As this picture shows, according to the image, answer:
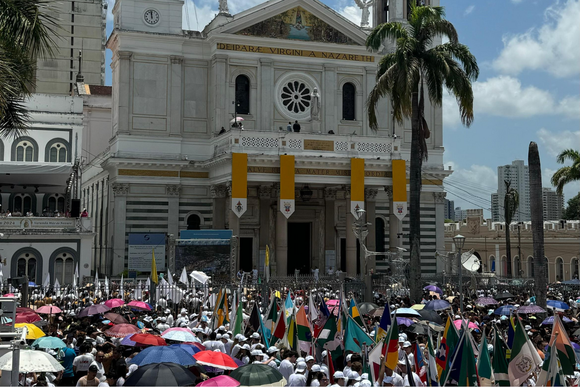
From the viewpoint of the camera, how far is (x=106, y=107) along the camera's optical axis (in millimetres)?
58281

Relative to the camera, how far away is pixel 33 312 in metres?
17.9

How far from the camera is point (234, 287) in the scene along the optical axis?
24.1m

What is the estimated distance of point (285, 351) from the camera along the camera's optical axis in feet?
44.8

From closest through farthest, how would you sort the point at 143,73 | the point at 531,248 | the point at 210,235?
the point at 210,235 → the point at 143,73 → the point at 531,248

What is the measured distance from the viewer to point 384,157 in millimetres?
42062

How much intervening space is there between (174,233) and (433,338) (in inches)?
1055

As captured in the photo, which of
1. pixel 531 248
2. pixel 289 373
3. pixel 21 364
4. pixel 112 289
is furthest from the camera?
pixel 531 248

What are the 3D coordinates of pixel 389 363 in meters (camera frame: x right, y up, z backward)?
(1.83, -3.10, -12.68)

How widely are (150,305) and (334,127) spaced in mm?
25536

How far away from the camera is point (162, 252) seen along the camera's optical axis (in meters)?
42.8

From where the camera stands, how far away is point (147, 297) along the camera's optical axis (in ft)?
88.7

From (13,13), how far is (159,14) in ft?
98.6

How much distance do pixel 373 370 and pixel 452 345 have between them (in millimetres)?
2025

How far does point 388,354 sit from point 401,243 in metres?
34.1

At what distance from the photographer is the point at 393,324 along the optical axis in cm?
1306

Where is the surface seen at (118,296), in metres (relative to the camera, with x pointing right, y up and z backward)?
(-6.44, -3.88, -26.03)

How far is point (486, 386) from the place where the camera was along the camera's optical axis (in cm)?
1302

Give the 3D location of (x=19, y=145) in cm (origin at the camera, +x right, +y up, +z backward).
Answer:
(-1816, 320, -4650)

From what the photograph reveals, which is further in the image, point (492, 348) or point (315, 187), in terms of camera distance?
point (315, 187)

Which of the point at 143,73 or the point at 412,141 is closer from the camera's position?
the point at 412,141

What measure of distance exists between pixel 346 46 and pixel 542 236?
2551 centimetres

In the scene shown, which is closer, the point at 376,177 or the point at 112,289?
the point at 112,289
